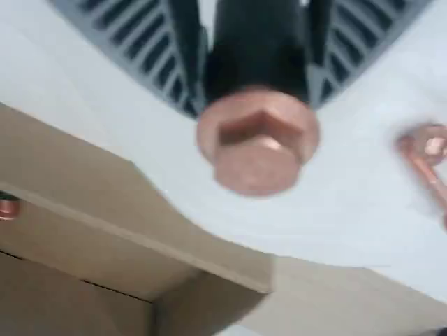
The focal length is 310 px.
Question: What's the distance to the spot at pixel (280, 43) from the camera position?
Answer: 10.8 centimeters

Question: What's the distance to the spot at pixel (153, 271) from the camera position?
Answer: 24.9 centimeters

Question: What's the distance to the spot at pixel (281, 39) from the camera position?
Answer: 10.9 centimeters

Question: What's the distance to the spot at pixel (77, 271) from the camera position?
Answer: 26.3 centimeters

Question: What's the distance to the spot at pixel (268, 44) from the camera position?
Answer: 10.8 centimeters

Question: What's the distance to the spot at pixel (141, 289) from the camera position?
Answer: 25.4 centimeters

